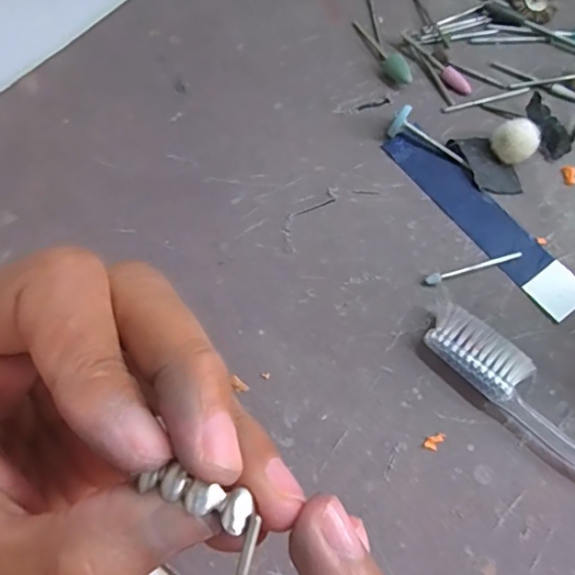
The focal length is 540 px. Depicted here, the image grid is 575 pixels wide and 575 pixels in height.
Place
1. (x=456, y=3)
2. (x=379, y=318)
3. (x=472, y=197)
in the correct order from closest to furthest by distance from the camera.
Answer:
(x=379, y=318)
(x=472, y=197)
(x=456, y=3)

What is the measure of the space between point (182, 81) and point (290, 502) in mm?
202

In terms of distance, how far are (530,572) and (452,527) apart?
2.8 centimetres

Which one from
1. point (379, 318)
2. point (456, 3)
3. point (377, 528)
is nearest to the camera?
point (377, 528)

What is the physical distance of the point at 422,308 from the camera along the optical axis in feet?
0.70

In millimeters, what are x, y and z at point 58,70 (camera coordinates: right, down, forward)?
(-103, -98, 243)

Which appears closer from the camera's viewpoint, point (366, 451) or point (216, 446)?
point (216, 446)

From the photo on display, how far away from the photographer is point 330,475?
0.19 meters

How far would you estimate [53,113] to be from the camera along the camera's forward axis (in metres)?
0.23

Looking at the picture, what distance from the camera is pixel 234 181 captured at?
22.9cm

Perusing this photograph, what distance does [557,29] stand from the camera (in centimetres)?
27.2

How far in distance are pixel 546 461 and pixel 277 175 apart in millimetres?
150

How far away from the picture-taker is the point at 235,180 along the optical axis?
0.752 ft

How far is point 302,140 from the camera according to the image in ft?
0.79

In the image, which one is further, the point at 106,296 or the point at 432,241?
the point at 432,241

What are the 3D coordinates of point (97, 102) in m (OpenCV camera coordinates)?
(-0.084, -0.082, 0.239)

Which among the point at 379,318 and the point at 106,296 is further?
the point at 379,318

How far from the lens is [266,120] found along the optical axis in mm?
243

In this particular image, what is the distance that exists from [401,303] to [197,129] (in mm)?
116

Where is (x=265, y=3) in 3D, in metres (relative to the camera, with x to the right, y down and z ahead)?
(-0.011, -0.141, 0.268)

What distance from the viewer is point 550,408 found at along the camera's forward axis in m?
0.20

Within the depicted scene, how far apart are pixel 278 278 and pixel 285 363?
0.113ft

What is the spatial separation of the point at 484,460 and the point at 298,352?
7.6 cm
